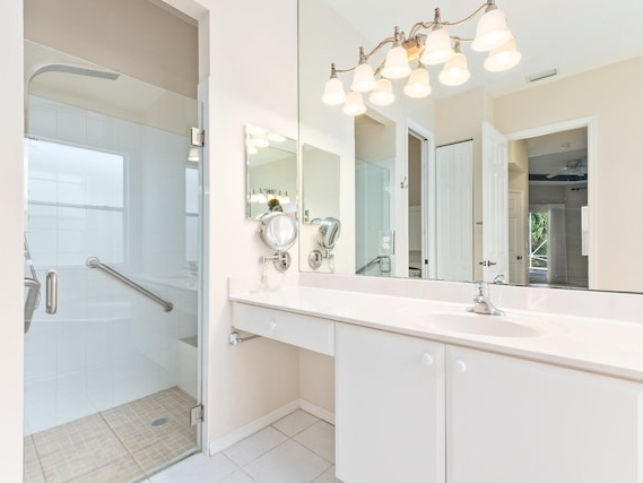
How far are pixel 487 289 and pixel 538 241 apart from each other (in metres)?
0.32

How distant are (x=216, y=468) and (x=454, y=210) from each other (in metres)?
1.74

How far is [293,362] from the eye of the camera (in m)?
2.11

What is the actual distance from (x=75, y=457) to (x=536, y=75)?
8.84 feet

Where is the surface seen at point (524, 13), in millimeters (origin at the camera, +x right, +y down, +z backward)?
(874, -980, -1343)

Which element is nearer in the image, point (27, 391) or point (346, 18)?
point (27, 391)

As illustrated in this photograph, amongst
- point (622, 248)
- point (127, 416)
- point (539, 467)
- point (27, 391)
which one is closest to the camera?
point (539, 467)

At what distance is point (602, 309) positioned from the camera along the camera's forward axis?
119cm

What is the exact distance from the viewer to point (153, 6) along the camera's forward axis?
2.04 m

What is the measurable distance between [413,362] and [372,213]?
3.52 feet

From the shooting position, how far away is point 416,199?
172cm

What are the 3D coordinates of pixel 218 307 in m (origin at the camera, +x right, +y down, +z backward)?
(-0.55, 0.35, -1.69)

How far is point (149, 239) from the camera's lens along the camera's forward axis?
71.6 inches

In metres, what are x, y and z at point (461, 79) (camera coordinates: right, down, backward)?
(0.67, -0.77, -1.49)

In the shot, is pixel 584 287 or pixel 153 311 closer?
pixel 584 287

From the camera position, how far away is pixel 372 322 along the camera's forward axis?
44.7 inches

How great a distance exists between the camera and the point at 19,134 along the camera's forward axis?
1.09m

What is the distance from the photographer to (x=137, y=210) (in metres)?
1.82

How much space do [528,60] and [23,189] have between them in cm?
206

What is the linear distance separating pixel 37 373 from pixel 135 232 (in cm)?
79

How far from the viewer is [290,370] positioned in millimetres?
2092

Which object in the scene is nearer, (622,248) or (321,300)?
(622,248)

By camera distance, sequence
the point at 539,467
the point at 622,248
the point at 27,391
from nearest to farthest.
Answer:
the point at 539,467 → the point at 622,248 → the point at 27,391
